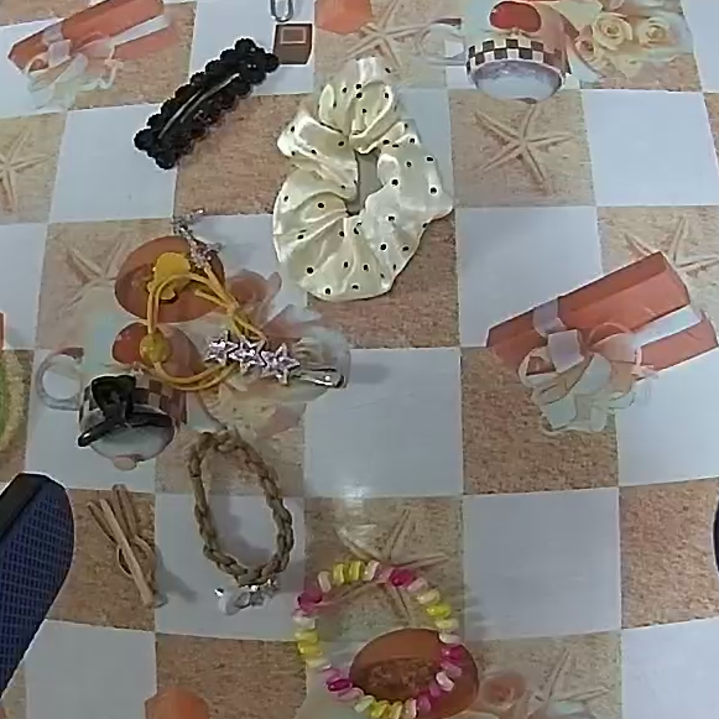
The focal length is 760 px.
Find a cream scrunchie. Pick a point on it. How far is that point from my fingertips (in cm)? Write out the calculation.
Where the fingertips would meet: pixel (397, 476), depth ~ 12.9 cm
Cream scrunchie: pixel (345, 250), depth ~ 33.0 cm
Ahead = object depth - fingertip depth = 33.0 - 12.9 = 20.1 cm
Right of the fingertips ~ -2.1 cm
Down from the fingertips ~ -4.3 cm
Distance = sqrt(ahead**2 + right**2 + down**2) = sqrt(20.1**2 + (-2.1)**2 + (-4.3)**2) = 20.7 cm
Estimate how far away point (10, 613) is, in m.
0.087
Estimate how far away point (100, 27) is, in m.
0.390
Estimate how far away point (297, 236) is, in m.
0.328
